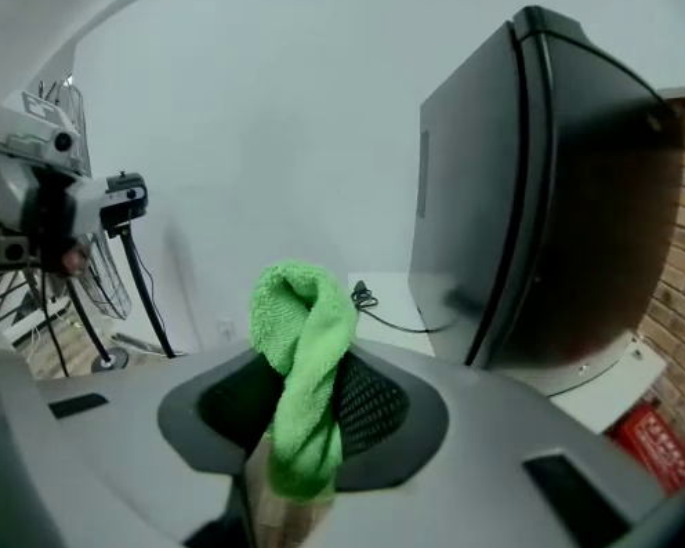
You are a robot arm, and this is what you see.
please estimate depth for the spot at pixel (206,105)
Give it in inches. Just the number.
20.1

Let me check the distance from the spot at pixel (290,100) to the spot at pixel (239,351). Give it in inches. Just the number.
30.7

Which sits in front relative to the camera, the spot at pixel (185,311) or the spot at pixel (486,246)?
spot at pixel (486,246)

